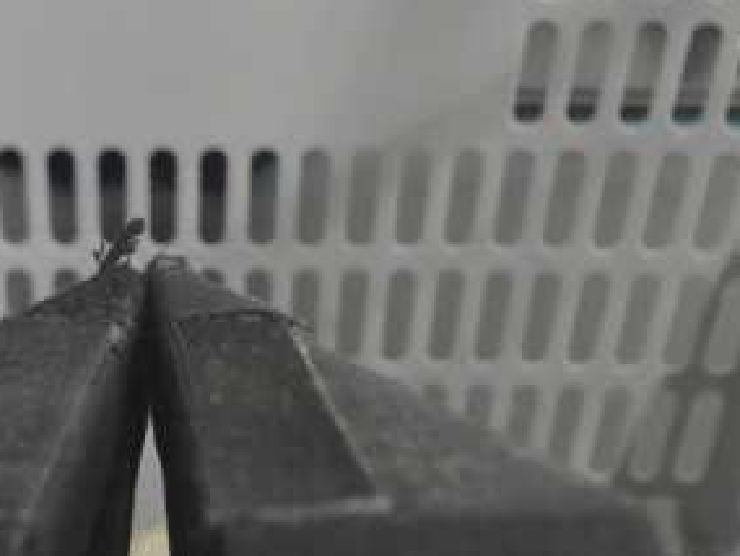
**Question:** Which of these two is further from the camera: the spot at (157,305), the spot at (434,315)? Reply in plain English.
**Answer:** The spot at (434,315) is the farther one.

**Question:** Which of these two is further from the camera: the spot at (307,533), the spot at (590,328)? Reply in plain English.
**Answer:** The spot at (590,328) is the farther one.

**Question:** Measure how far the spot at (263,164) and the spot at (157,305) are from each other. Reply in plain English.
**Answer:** My estimate is 393 mm.

